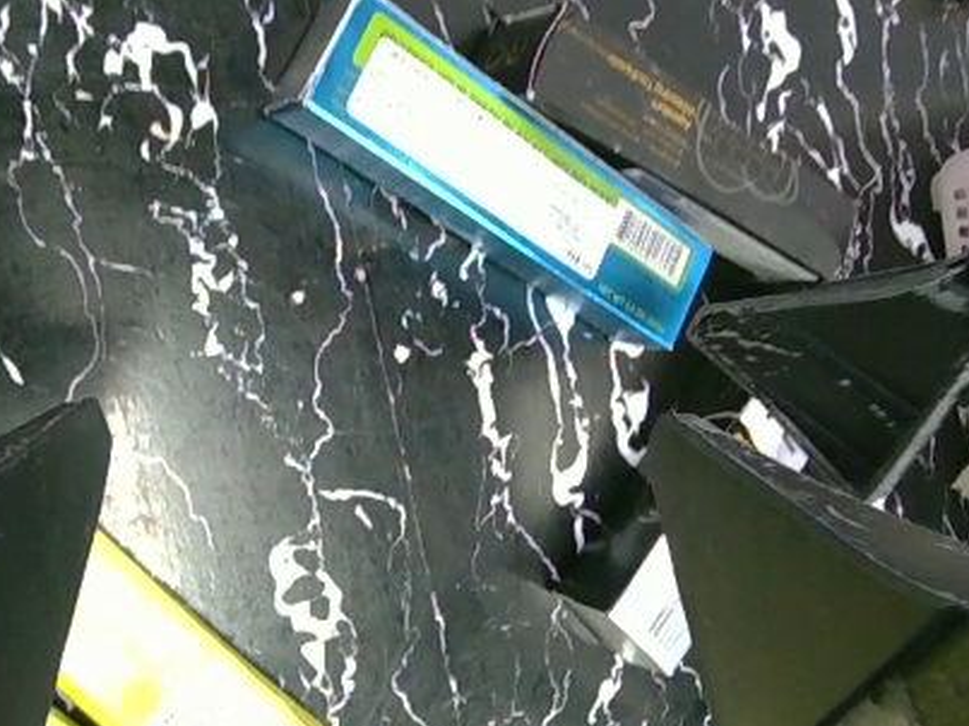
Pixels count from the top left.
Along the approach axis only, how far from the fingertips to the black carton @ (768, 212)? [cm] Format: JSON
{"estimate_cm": 20.7}
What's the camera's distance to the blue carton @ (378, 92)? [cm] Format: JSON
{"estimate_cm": 31.7}
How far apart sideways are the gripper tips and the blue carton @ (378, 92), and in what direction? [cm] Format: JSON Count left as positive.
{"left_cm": 0.5}
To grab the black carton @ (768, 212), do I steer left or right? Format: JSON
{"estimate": "right"}
